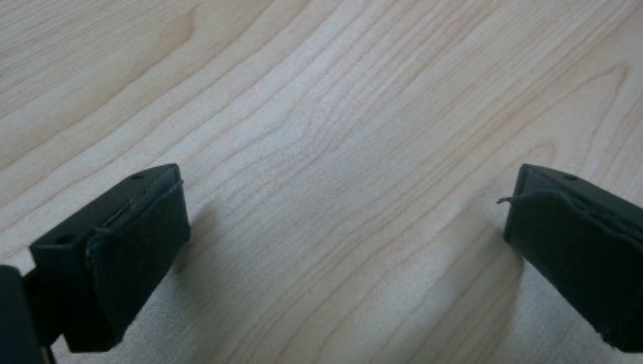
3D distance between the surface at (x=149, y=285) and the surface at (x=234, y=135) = 5.5cm.
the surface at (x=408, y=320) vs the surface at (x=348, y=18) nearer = The surface at (x=408, y=320).
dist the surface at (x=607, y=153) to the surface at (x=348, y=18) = 10.2cm.
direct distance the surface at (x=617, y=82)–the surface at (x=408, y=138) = 8.2cm.
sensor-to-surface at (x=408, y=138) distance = 10.9cm.
